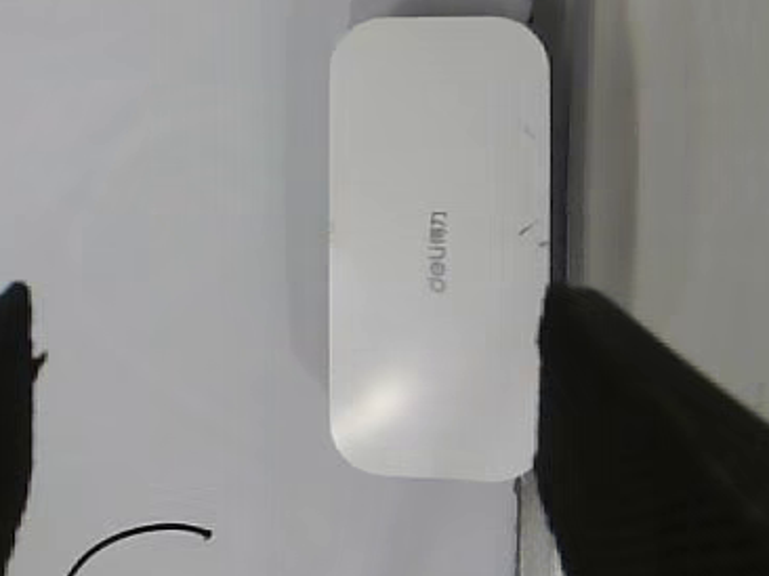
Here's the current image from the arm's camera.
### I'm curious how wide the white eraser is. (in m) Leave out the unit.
0.060

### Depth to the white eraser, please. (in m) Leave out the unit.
0.287

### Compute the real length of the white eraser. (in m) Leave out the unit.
0.130

